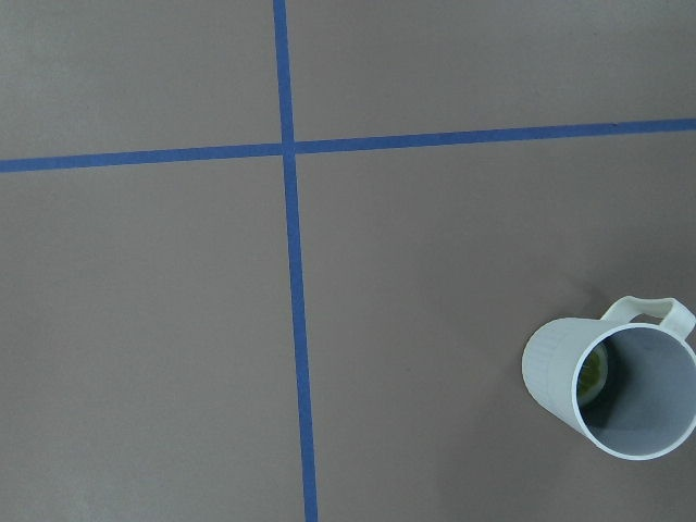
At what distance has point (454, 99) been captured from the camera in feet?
1.34

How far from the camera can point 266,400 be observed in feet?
1.30

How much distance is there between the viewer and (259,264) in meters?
0.40

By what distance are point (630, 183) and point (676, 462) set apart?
0.743 ft

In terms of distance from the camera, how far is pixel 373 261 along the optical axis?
40.3 centimetres

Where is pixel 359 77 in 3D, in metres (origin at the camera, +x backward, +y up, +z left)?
(-0.409, 0.150, -0.009)

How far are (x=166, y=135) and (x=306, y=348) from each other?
0.667 ft

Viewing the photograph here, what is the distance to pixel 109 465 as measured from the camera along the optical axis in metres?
0.39

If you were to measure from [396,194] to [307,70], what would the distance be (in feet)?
0.41

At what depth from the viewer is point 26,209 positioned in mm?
401

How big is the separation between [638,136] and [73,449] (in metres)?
0.52

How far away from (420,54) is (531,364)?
0.851 ft

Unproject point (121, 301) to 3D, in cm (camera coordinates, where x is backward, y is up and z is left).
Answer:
(-39.9, -3.0, 17.9)

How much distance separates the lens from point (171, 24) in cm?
40.8

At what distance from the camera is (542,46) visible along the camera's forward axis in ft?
1.35

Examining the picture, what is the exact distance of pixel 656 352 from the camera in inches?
13.27

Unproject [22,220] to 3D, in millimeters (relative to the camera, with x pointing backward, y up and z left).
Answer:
(-400, 35, 259)

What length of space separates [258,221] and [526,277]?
219 mm
